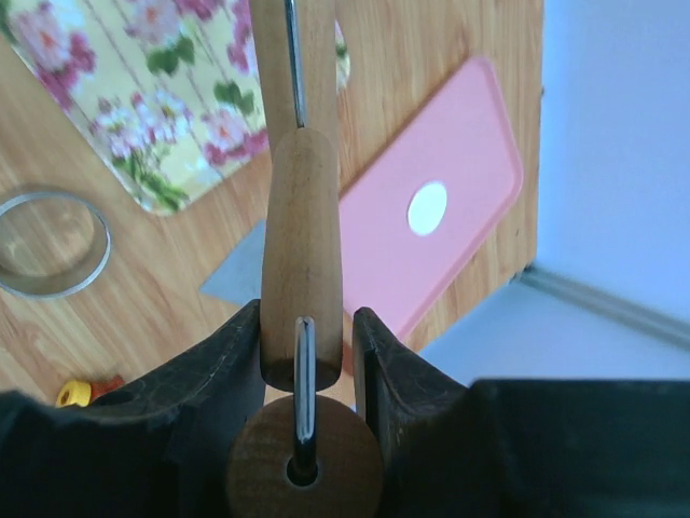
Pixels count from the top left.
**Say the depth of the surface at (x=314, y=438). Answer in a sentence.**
The camera depth at the surface at (x=314, y=438) is 8.8 centimetres.

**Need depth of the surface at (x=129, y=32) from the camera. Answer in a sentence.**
From where the picture was taken, the surface at (x=129, y=32) is about 29.5 centimetres away.

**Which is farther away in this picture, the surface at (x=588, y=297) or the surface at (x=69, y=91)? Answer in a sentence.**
Ranking the surface at (x=588, y=297) and the surface at (x=69, y=91) by depth, the farther comes out as the surface at (x=588, y=297).

